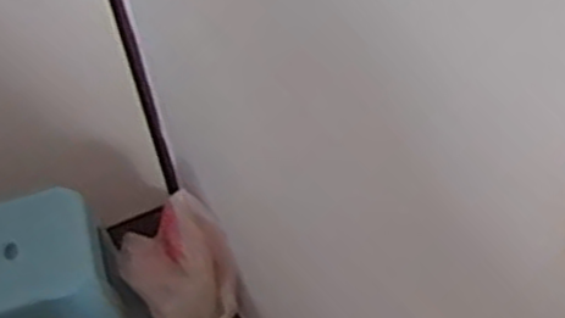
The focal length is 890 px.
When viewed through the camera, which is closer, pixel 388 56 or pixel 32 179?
pixel 388 56

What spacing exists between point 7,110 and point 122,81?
0.796 feet

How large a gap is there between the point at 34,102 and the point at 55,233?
0.405 metres

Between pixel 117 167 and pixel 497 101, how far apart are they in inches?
40.78

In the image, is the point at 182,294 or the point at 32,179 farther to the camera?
the point at 32,179

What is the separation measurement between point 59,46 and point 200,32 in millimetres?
572

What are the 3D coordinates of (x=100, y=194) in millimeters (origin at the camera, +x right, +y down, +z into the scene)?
(-408, 81, 2096)

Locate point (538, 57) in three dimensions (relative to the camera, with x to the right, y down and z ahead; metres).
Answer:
(0.386, -0.153, 1.311)

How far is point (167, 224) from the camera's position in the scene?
188.0 centimetres

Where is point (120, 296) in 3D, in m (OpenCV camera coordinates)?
(-0.323, 0.278, 1.854)

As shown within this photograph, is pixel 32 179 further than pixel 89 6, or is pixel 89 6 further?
pixel 32 179

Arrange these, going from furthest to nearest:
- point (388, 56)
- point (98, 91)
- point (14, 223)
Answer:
point (98, 91) > point (14, 223) > point (388, 56)

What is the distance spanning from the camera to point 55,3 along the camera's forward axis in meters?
1.804

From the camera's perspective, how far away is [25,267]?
5.328ft

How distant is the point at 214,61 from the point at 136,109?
1.971 ft

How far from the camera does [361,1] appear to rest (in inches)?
49.78

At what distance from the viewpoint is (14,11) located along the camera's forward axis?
5.889 feet

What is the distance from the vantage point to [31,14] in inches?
71.21

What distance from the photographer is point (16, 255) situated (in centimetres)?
163.6

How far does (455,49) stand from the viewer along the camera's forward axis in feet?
4.274

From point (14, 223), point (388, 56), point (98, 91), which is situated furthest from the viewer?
point (98, 91)

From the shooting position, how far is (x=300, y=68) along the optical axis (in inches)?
56.69

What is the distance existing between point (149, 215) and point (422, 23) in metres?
0.993
